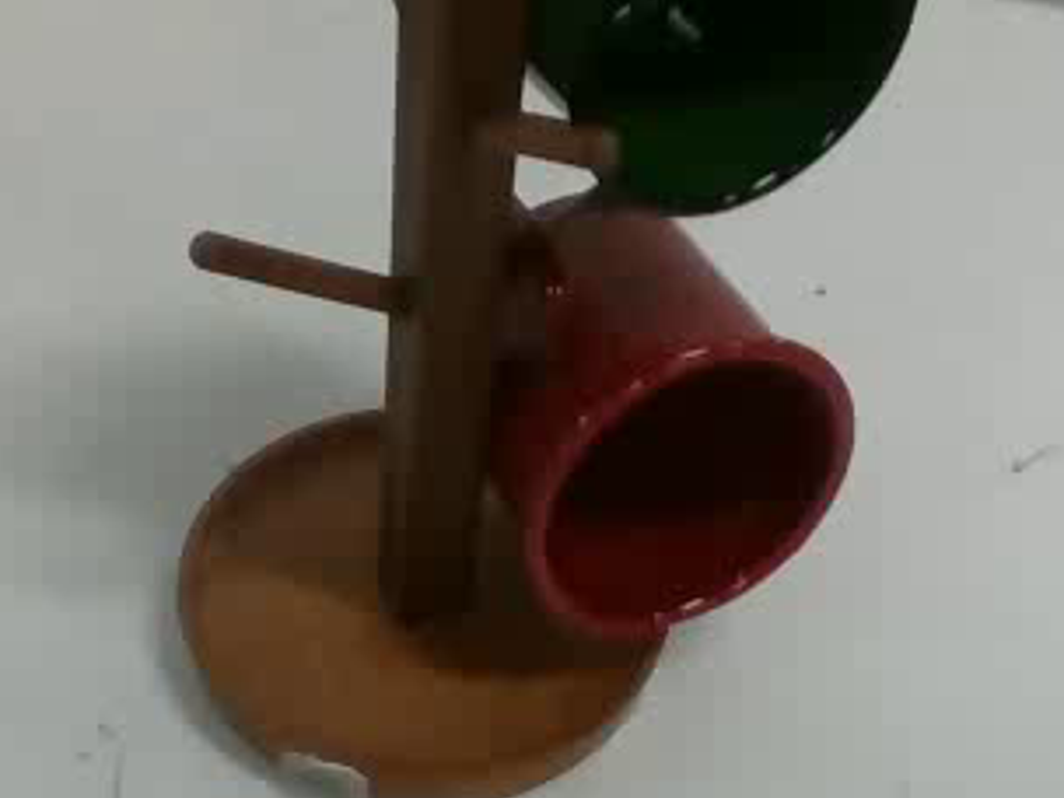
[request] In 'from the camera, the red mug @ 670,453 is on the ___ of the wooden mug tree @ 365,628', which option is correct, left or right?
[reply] right
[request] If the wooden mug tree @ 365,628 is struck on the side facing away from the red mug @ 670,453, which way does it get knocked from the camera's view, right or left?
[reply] right
